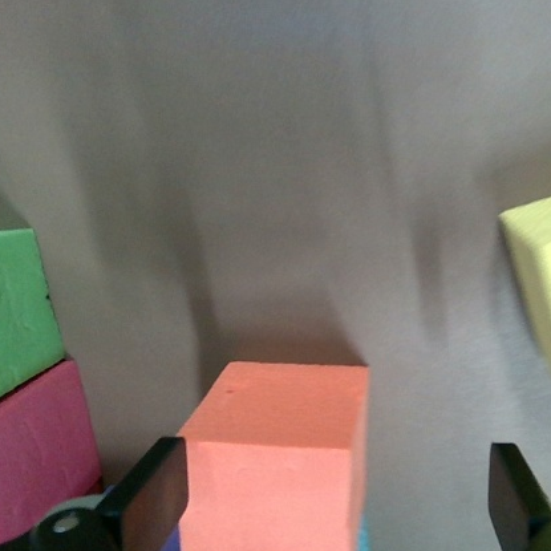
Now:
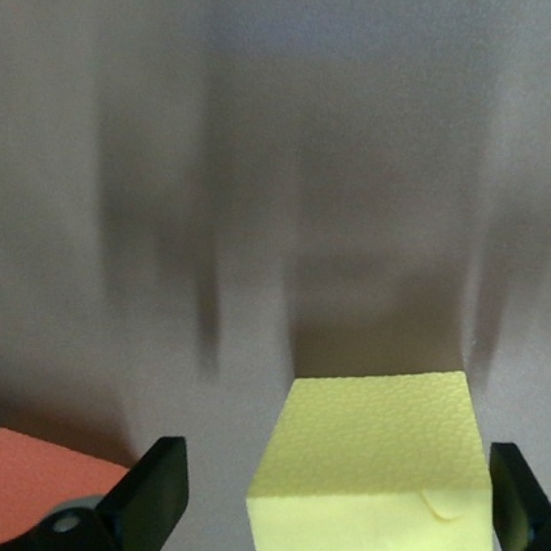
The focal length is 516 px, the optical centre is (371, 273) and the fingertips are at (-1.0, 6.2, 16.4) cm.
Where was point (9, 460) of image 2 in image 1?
[256, 377]
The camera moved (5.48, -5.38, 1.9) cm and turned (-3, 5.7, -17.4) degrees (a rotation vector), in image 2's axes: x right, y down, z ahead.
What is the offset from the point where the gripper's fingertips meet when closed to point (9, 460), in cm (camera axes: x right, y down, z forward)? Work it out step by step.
Same point in image 1: (256, 377)
Lens distortion: small
With the camera's turn undone = (256, 377) rotated by (3, -5.7, 17.4) degrees = (180, 305)
Parallax in x = 180 − 9 = 171 px
Pixels from centre = 180 − 371 = -191 px
Depth = (focal length × move right − pixels from centre × move ahead) ÷ parallax = (516 × 5.48 − (-191) × 1.9) ÷ 171 = (2827.68 − (-362.9)) ÷ 171 = 3190.58 ÷ 171 = 18.7 cm
Right of the camera ≈ -13.3 cm
Down from the camera ≈ 6.8 cm
Offset = (right, down, depth) − fingertips = (-13.3, 6.8, 18.7) − (-1.0, 6.2, 16.4) = (-12.3, 0.6, 2.3) cm
Between the fingers? no
